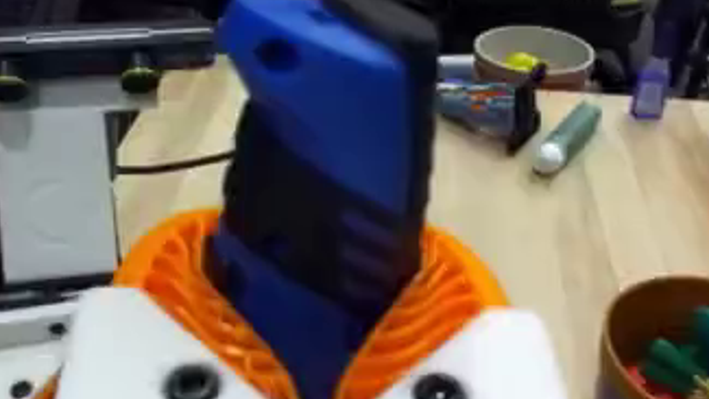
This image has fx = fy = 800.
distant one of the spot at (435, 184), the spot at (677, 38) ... the spot at (677, 38)
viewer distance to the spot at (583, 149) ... 0.880 m
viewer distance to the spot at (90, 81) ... 0.390 m
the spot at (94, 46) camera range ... 0.380 m
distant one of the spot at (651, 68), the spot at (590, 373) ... the spot at (651, 68)
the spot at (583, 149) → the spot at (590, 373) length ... 0.325 m
